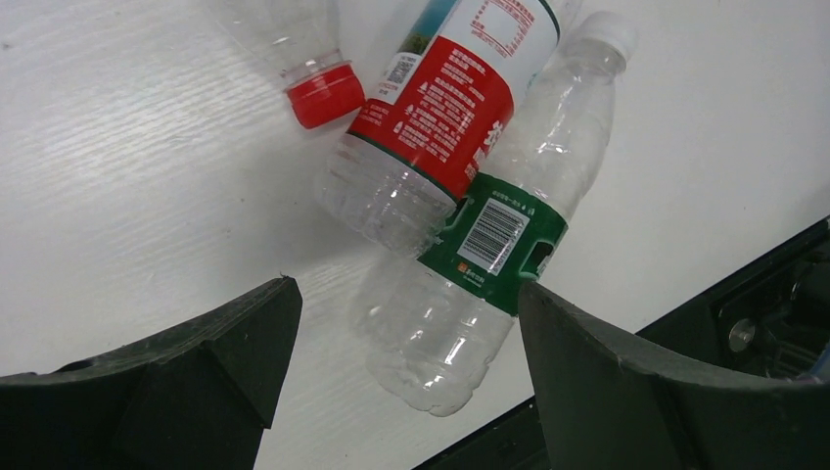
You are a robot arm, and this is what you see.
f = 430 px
Straight-line range from the fingertips to the red label at pixel (439, 127): 70 mm.
